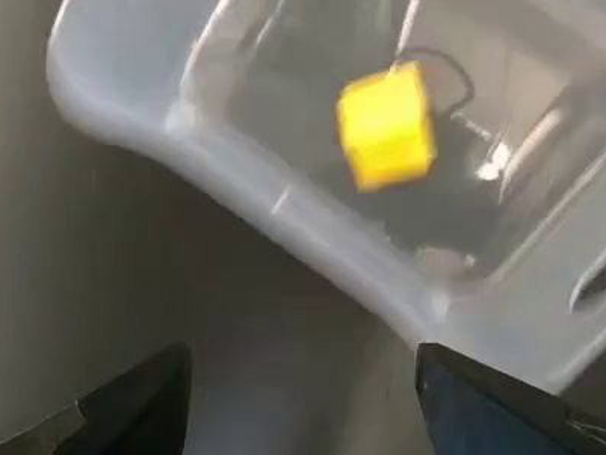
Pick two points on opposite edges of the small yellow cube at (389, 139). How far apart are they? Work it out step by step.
Real span: about 4.7 cm
Edge pixels: (371, 74), (402, 181)
Span in pixels = sqrt((402 - 371)^2 + (181 - 74)^2) = 111 px
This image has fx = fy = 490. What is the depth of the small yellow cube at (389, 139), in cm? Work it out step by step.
Depth = focal length * real span / span in pixels = 490 * 4.7 / 111 = 20.7 cm
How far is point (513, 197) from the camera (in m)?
0.20
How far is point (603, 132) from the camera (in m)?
0.19
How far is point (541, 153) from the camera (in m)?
0.20
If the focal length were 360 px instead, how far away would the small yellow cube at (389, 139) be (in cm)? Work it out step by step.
Depth = focal length * real span / span in pixels = 360 * 4.7 / 111 = 15.2 cm
